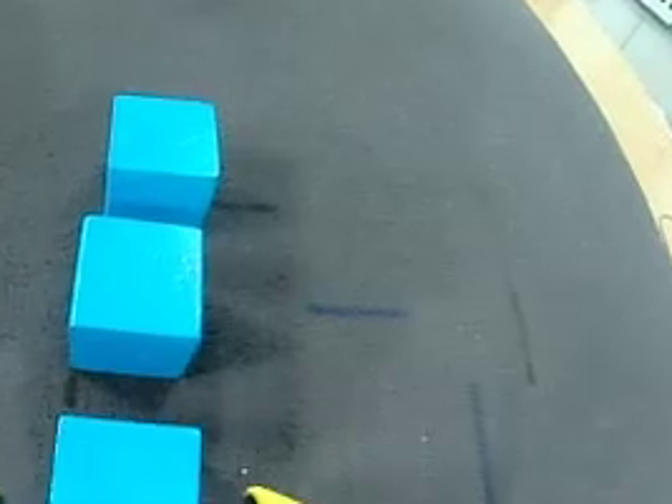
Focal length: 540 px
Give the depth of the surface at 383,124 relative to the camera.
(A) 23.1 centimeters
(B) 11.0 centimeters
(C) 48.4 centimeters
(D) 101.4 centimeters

(A) 23.1 centimeters

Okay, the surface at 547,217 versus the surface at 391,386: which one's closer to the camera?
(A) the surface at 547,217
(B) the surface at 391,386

(B) the surface at 391,386

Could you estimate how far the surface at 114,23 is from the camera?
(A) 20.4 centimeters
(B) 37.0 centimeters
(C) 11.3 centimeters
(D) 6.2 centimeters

(A) 20.4 centimeters

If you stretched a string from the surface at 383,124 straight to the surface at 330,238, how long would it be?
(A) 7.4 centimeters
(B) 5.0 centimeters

(A) 7.4 centimeters

